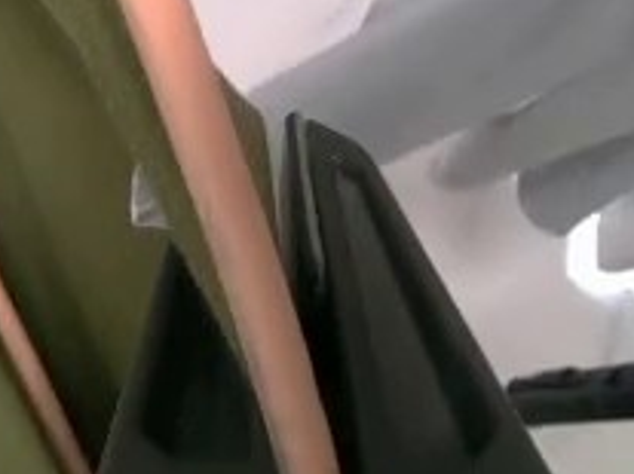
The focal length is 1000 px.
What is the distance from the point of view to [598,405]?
2.281 ft

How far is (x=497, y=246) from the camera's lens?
1360mm

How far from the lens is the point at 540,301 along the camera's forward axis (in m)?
1.375

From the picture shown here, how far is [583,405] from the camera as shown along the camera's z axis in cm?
70.5

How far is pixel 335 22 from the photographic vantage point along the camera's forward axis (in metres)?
1.323

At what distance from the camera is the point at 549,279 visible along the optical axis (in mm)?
1394

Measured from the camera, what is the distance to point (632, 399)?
67.5cm
